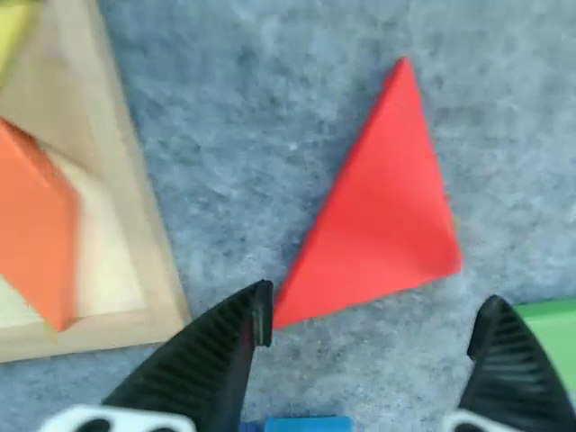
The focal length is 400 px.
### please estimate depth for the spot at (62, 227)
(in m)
Approx. 0.120 m

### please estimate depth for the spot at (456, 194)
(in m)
Approx. 0.125 m

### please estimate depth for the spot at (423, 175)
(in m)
Approx. 0.117 m

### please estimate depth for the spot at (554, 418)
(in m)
Approx. 0.075 m

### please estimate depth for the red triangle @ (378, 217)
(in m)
Approx. 0.122 m

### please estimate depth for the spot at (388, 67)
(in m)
Approx. 0.113 m

